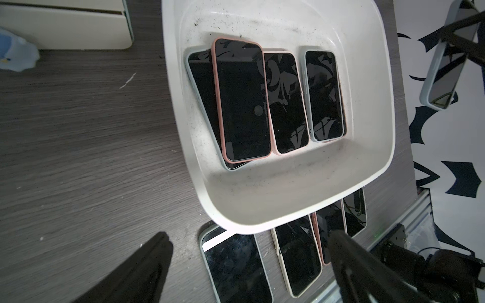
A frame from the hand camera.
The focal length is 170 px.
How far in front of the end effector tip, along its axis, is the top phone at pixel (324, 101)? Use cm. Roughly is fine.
24
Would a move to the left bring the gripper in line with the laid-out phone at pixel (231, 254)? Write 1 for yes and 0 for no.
1
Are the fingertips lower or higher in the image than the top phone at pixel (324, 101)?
lower
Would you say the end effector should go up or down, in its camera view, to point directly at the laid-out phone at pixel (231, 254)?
down
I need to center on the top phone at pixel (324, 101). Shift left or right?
right
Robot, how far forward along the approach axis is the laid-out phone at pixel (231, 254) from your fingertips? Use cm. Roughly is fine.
8
